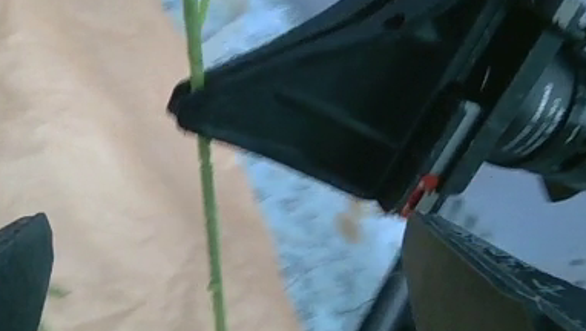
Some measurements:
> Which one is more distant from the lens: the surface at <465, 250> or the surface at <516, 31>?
The surface at <516, 31>
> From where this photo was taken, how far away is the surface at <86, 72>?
512 millimeters
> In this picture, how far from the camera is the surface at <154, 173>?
535 millimeters
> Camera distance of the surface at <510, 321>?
95 millimeters
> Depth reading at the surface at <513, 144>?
255 millimeters
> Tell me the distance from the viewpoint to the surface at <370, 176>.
245 millimeters
